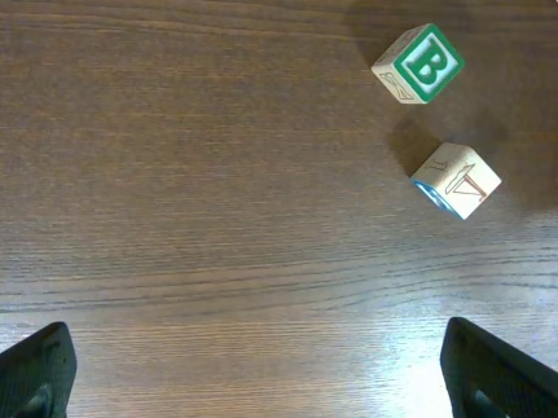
- Would a 7.1 cm advance of the TCP along its approach vector fall short of the butterfly block at column 457, row 180?
A) Yes B) No
- A)
- My fingers vs the butterfly block at column 457, row 180: how far apart, left to right?
A) left 11 cm B) right 11 cm
- B)
